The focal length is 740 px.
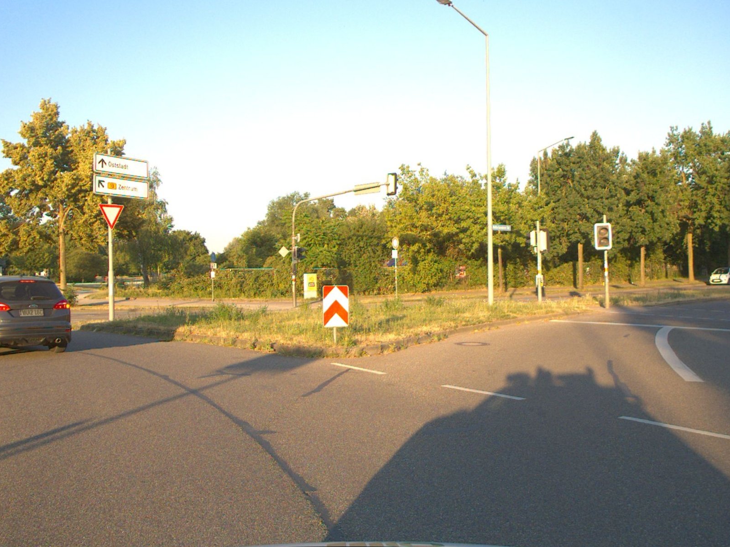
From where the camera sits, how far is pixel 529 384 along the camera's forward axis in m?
10.2

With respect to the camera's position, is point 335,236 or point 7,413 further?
point 335,236

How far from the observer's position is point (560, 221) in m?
54.5

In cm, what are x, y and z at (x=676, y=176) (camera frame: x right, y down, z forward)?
(2878, -856, 6880)

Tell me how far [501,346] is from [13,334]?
30.4 ft

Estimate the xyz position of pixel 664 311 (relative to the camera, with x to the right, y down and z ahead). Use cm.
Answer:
(1057, 127, 2625)

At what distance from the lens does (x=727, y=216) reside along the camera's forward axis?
6445cm

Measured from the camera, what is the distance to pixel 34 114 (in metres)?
39.2

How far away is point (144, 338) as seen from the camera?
18005 mm

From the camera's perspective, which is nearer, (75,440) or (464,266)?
(75,440)

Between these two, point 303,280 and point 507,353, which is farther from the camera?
point 303,280

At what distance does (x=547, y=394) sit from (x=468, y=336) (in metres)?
8.35

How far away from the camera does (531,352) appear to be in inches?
555

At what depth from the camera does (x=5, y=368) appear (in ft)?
39.5

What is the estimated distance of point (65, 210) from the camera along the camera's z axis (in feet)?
132

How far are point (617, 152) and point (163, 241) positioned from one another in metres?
40.4

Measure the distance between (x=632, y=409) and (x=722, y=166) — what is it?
62.7 meters

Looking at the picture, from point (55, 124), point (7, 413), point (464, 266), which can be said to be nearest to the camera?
point (7, 413)

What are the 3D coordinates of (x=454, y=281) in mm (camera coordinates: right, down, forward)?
(6434, 508, 53199)

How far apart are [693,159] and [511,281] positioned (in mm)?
23927

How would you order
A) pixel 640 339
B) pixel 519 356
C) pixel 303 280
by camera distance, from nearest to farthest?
pixel 519 356 < pixel 640 339 < pixel 303 280

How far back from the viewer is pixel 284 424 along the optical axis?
7.52 meters

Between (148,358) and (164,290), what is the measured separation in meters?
40.8
